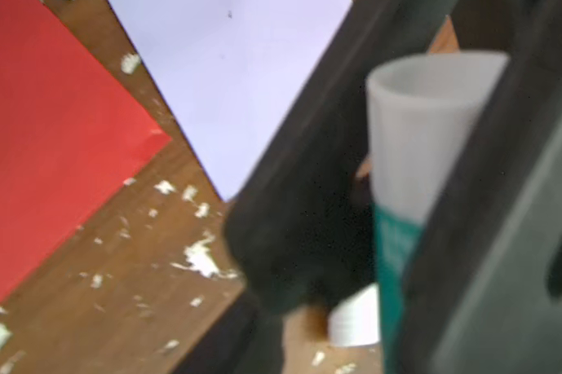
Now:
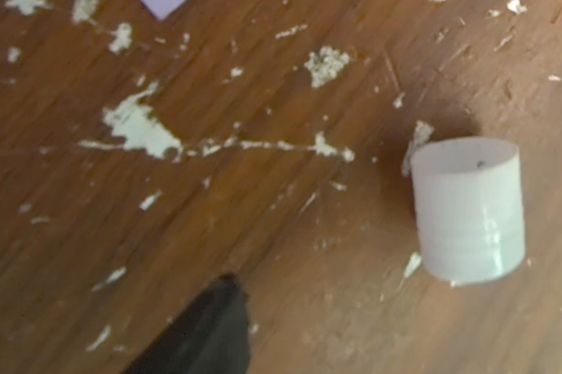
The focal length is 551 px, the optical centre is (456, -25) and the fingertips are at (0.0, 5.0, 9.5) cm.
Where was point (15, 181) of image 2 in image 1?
[136, 281]
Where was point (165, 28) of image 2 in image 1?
[223, 207]
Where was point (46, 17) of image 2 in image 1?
[172, 196]
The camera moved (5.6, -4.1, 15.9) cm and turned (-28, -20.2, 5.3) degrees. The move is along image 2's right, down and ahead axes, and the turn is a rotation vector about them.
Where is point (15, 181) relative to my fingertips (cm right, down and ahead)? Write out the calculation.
In image 1: (136, 281)
Lens distortion: small
Without the rotation = (136, 281) rotated by (28, 20.2, -5.3) degrees = (396, -18)
Parallax in x = 396 - 15 = 381 px
Pixels from centre = 396 - 456 = -60 px
Depth = (focal length * move right - pixels from centre * move ahead) / parallax = (551 * 5.6 - (-60) * 15.9) / 381 = (3085.6 - (-954)) / 381 = 4039.6 / 381 = 10.6 cm
Right of the camera ≈ -8.5 cm
Down from the camera ≈ 3.7 cm
Offset = (right, down, depth) - fingertips = (-8.5, 3.7, 10.6) - (0.0, 5.0, 9.5) = (-8.5, -1.3, 1.1) cm
If I closed now, would that point be between the fingertips? no
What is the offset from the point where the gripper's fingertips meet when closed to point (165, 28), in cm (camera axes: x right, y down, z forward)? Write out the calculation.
In image 1: (223, 207)
Lens distortion: small
Without the rotation = (223, 207) rotated by (28, 20.2, -5.3) degrees = (449, -74)
Parallax in x = 449 - 165 = 284 px
Pixels from centre = 449 - 456 = -7 px
Depth = (focal length * move right - pixels from centre * move ahead) / parallax = (551 * 5.6 - (-7) * 15.9) / 284 = (3085.6 - (-111.3)) / 284 = 3196.9 / 284 = 11.3 cm
Right of the camera = (x - centre x) * depth / focal length = (165 - 456) * 11.3 / 551 = -6.0 cm
Down from the camera = (y - centre y) * depth / focal length = (28 - (-25)) * 11.3 / 551 = 1.1 cm
Offset = (right, down, depth) - fingertips = (-6.0, 1.1, 11.3) - (0.0, 5.0, 9.5) = (-6.0, -3.9, 1.8) cm
If I closed now, would that point be between the fingertips? no
